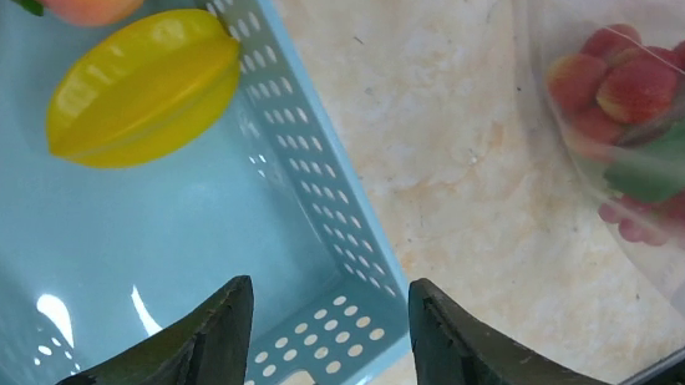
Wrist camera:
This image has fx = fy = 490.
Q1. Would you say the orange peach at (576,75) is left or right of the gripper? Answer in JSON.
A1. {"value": "right"}

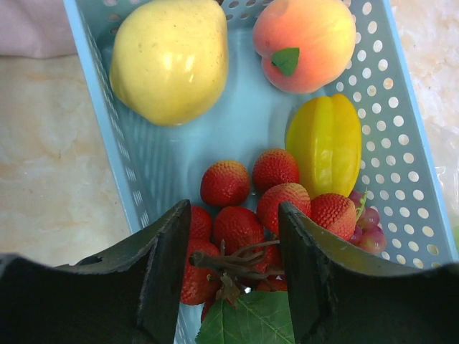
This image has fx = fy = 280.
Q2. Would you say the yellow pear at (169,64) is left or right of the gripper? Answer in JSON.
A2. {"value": "left"}

